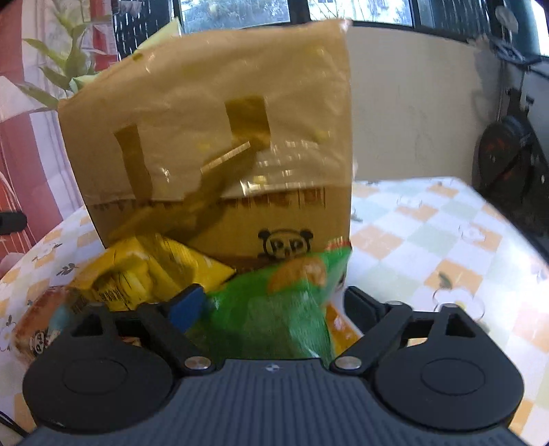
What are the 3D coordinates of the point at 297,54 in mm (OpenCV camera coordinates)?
(15, -111, 136)

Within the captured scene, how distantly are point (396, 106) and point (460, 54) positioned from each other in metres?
0.60

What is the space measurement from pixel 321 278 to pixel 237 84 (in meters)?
0.13

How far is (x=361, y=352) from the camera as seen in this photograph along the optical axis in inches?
2.41

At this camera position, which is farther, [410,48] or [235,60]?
[410,48]

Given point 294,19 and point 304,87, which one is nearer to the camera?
point 304,87

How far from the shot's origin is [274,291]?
0.404 ft

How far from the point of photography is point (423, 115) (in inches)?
47.26

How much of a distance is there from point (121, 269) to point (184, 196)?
0.261 ft

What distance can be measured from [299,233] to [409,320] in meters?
0.14

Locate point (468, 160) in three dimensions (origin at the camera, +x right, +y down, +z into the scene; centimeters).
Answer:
(128.1, -44.5, 128.5)

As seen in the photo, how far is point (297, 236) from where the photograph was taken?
21.4 cm

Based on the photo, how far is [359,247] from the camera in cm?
28.5

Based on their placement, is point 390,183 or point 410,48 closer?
point 390,183

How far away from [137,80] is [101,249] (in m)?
0.30

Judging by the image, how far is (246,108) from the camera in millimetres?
162

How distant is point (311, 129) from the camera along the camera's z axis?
0.16 m

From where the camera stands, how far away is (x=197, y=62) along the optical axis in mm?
147

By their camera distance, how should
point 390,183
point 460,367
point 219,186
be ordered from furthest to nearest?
point 390,183, point 219,186, point 460,367

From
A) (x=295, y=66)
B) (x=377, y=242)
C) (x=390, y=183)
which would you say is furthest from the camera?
(x=390, y=183)

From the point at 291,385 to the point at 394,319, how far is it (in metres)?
0.05

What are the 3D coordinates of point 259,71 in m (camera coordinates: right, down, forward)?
(-0.009, -0.103, 0.146)

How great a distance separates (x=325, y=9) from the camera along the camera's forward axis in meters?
1.06
